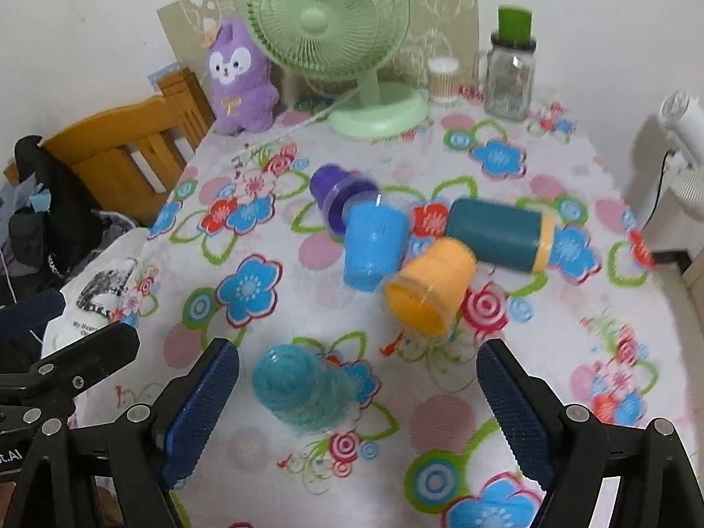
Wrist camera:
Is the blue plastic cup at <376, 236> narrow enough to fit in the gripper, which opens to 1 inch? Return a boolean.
False
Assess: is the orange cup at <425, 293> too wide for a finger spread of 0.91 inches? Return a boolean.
True
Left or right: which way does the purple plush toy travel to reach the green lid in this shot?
right
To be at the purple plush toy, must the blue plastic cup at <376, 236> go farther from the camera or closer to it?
farther
